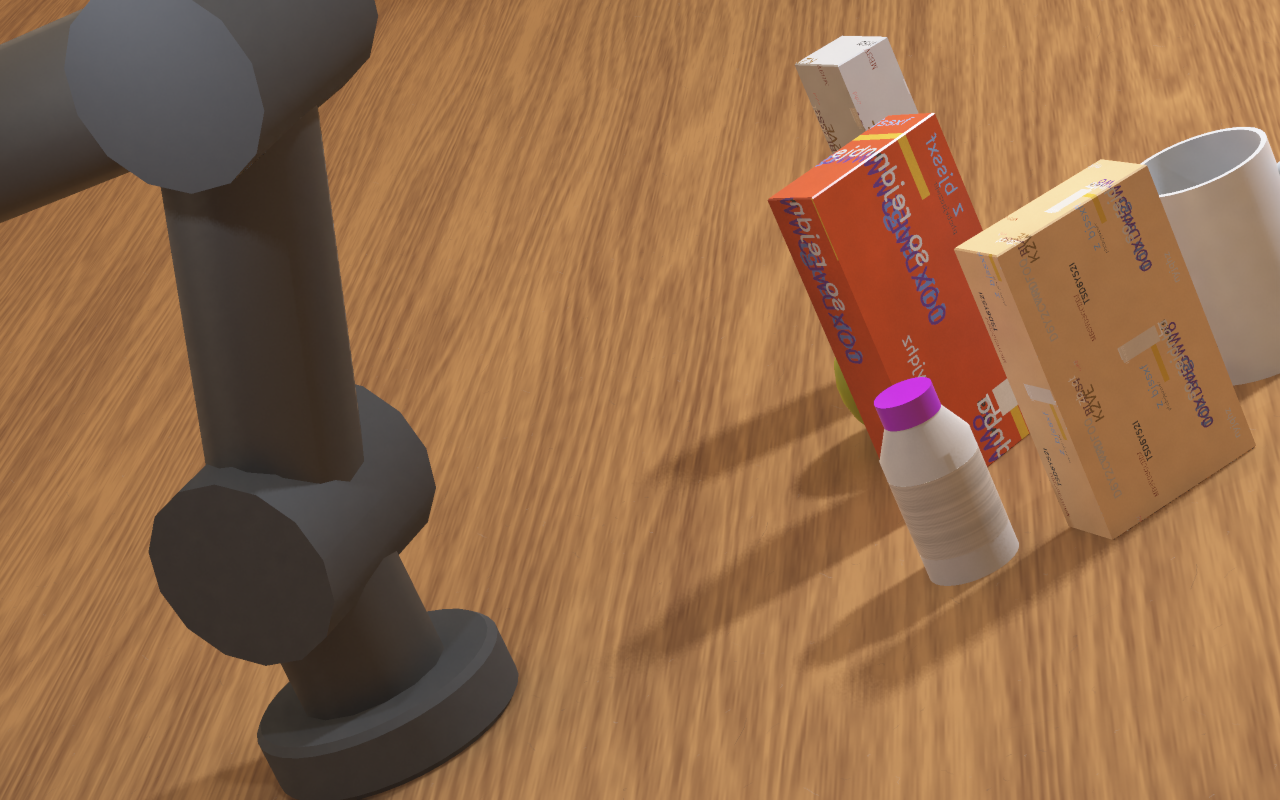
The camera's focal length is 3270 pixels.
dist the bottle at (942, 486) to the surface at (361, 716)? Reply in plain English.
Just about 0.32 metres.
Compute the depth of the box at (1106, 347) in camera coordinates. Reply in plain English.
Depth: 1.55 metres.
The surface at (1174, 52) or the bottle at (942, 486), which one's closer? Reply in plain English.
The bottle at (942, 486), I think.
Straight-line distance, the box at (1106, 347) to the surface at (1052, 342)? Reply in plain English.
Around 0.03 metres, point to point.
please estimate depth for the surface at (361, 716)
Reply in plain English.
The camera is 1.67 metres from the surface at (361, 716).
What depth would a depth sensor at the camera report for the surface at (1052, 342)? Reply in plain English.
Its depth is about 1.54 metres.
distance the surface at (582, 785) and the surface at (223, 27)
Reply in plain English.
Somewhere around 0.40 metres.
Based on this photo, what's the distance between the surface at (476, 686) and the surface at (80, 0)? Reply in plain English.
Best guess: 2.91 metres.
